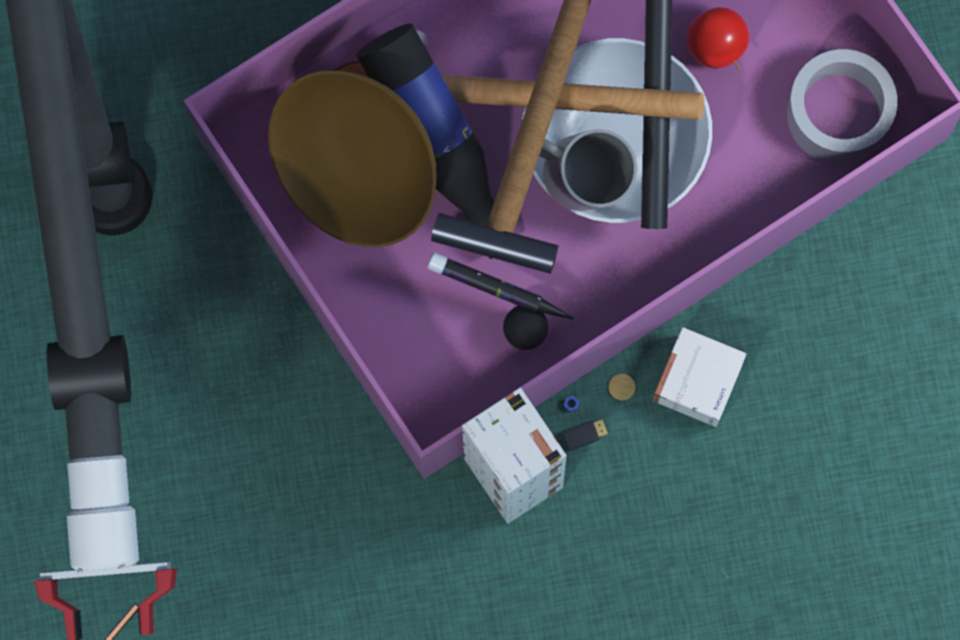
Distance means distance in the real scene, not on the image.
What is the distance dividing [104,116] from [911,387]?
2.622ft

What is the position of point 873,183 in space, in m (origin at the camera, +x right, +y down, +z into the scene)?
(0.373, -0.129, 3.118)

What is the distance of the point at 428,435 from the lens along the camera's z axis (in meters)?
3.087

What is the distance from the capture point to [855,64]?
311.1cm

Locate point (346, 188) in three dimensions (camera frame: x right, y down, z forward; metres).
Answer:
(-0.126, -0.124, 3.098)

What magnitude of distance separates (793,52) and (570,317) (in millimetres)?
347

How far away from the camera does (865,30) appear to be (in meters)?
3.165

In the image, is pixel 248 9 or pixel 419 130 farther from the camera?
pixel 248 9

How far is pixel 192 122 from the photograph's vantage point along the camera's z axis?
121.99 inches

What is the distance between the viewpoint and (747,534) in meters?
3.069

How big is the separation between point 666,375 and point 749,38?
0.337m

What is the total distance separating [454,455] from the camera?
10.058 feet

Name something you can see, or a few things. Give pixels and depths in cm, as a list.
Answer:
- bowl (353, 158): 308.8 cm
- box (514, 455): 289.8 cm

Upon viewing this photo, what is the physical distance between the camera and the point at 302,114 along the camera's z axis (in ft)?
10.072

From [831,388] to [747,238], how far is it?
16.4 centimetres

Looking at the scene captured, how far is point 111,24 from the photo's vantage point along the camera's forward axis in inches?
125.01
